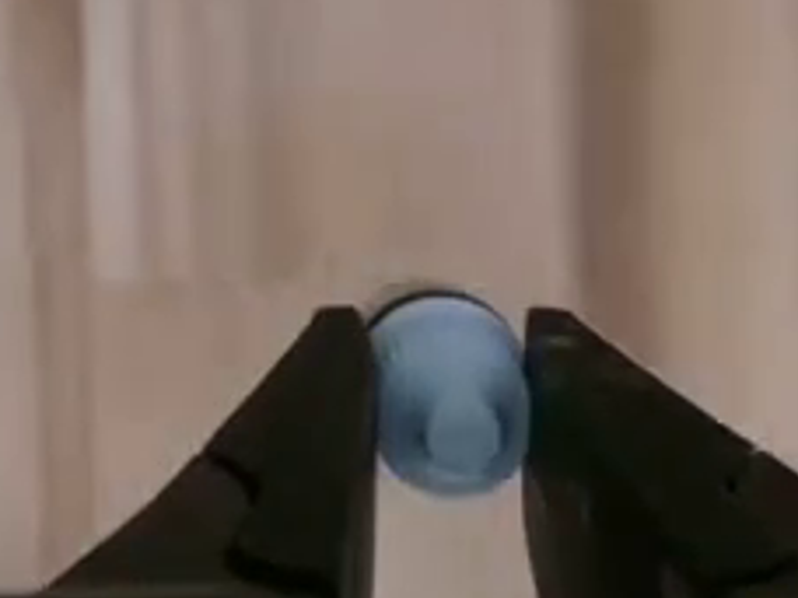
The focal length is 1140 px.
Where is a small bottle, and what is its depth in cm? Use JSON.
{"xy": [439, 389], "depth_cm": 10.0}
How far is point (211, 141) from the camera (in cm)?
20.7
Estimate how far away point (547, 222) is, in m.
0.21
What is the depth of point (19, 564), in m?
0.21
